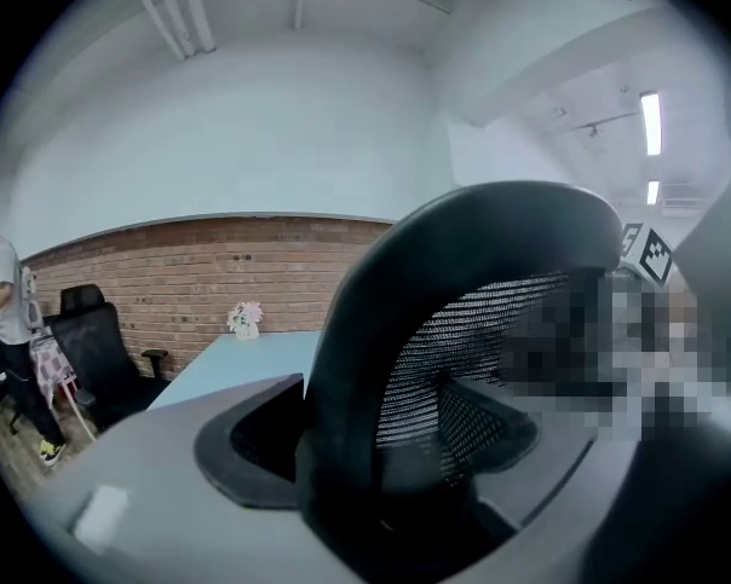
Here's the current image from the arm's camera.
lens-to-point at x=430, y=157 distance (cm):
99.8
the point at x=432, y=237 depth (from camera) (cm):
7.0
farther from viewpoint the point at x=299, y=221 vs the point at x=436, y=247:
point at x=299, y=221
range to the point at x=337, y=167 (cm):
90.5
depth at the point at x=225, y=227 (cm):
89.6
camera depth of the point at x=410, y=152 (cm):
100.0
